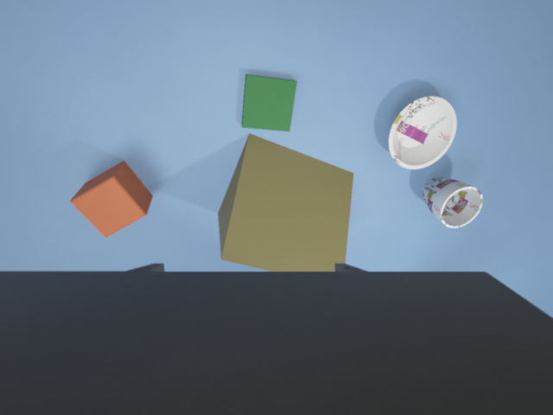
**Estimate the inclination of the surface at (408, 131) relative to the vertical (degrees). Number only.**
90

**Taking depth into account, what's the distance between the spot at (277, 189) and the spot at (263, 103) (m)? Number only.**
0.090

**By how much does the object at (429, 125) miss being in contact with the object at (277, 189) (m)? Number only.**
0.049

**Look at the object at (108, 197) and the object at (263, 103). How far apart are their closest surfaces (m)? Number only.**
0.123

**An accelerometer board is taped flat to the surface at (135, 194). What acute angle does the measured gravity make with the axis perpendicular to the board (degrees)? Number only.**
89

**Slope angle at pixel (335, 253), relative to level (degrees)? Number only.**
42

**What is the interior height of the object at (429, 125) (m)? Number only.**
0.018

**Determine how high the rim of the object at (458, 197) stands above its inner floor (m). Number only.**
0.049

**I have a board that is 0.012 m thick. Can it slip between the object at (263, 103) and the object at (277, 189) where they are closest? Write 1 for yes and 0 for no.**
0

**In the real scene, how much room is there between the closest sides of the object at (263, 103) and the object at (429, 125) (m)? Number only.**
0.110

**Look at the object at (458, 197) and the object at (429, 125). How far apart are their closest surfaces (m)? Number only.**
0.030

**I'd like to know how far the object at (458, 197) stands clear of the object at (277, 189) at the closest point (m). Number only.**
0.099

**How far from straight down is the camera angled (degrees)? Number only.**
29

